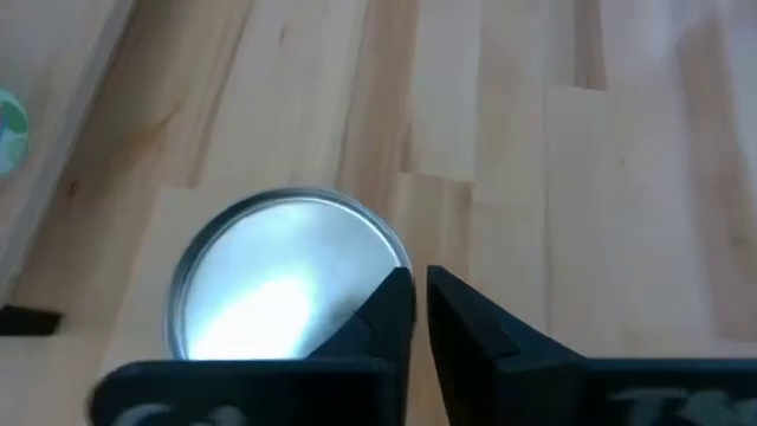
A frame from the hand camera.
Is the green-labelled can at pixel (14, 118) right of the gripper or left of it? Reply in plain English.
Measured against the claw, the green-labelled can at pixel (14, 118) lies left.

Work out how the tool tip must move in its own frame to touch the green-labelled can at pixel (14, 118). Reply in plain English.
The TCP reaches the green-labelled can at pixel (14, 118) after a tool-frame translation of 16.7 cm left, 3.9 cm up and 7.0 cm forward.

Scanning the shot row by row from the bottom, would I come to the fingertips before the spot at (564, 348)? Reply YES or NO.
NO.

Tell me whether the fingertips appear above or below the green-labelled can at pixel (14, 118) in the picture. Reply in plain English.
The fingertips appear below the green-labelled can at pixel (14, 118) in the picture.

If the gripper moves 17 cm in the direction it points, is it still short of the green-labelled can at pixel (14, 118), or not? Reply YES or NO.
NO

